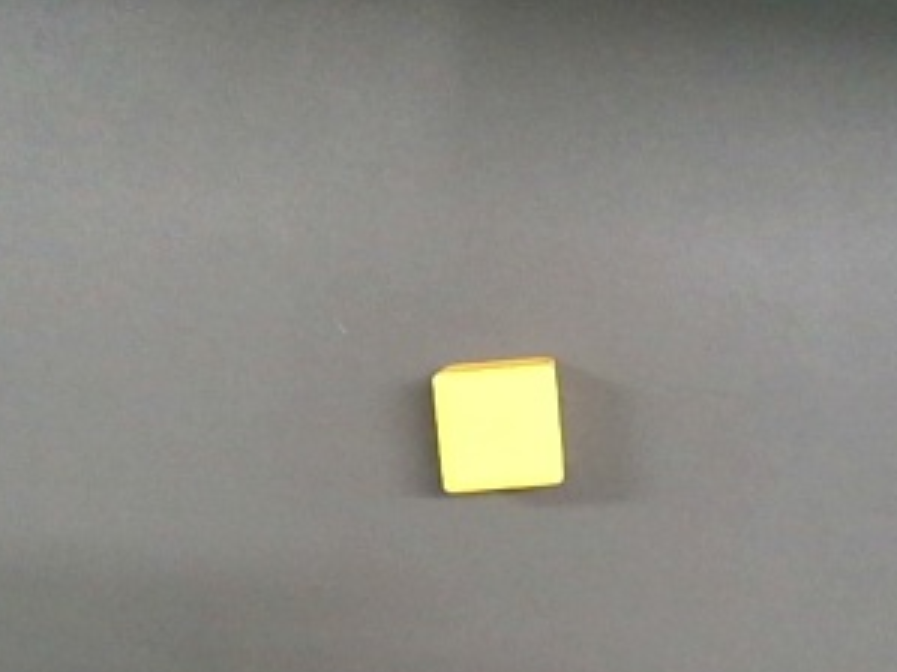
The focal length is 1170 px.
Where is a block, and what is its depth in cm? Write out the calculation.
Pixel: (496, 409)
Edge pixels: (493, 360), (505, 491)
Size in the image = √((505 - 493)² + (491 - 360)²) = 132 px
Actual size ≈ 5.4 cm
Depth = focal length × actual size / size in the image = 1170 × 5.4 / 132 = 47.9 cm
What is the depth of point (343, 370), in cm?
52.5
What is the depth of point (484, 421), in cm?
47.4
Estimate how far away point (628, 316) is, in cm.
51.5
